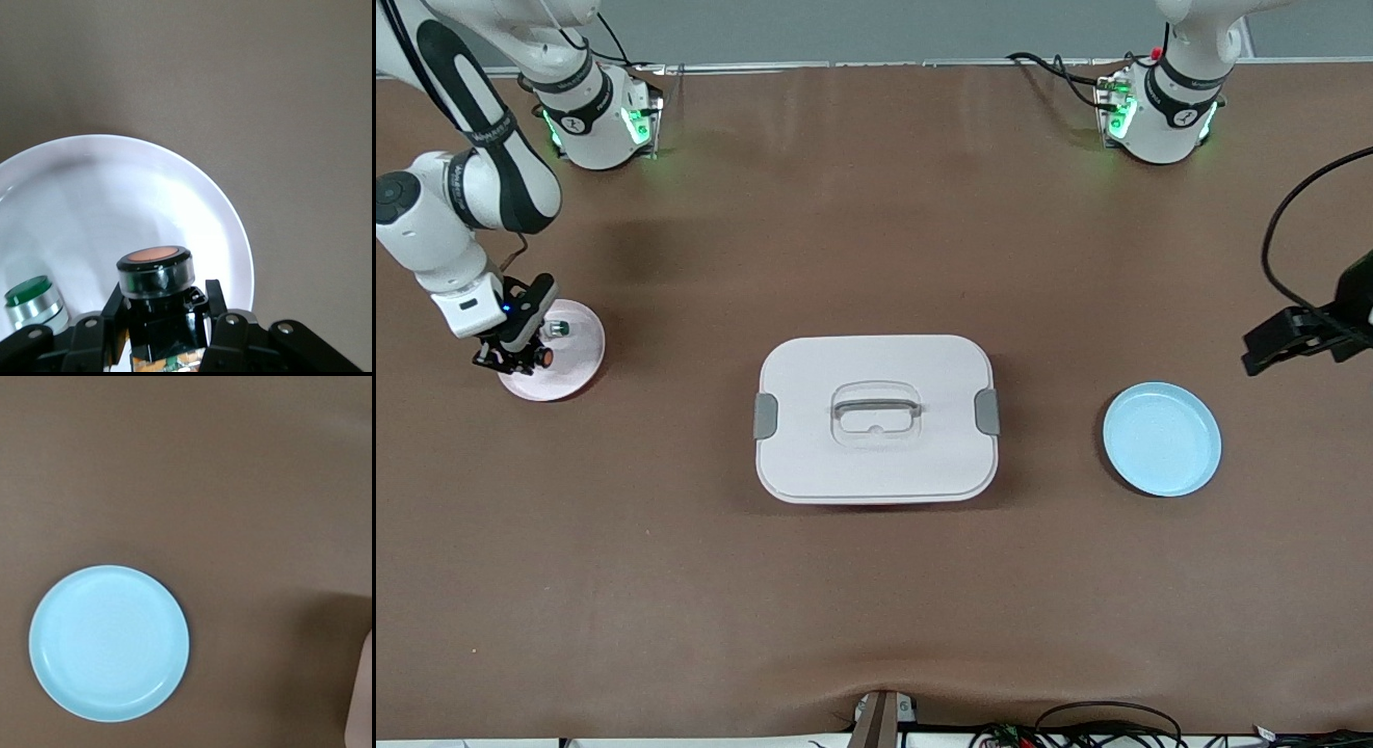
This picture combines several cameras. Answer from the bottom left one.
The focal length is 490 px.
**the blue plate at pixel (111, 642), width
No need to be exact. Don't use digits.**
Nineteen centimetres.

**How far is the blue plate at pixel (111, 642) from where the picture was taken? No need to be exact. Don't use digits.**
Fifty-nine centimetres.

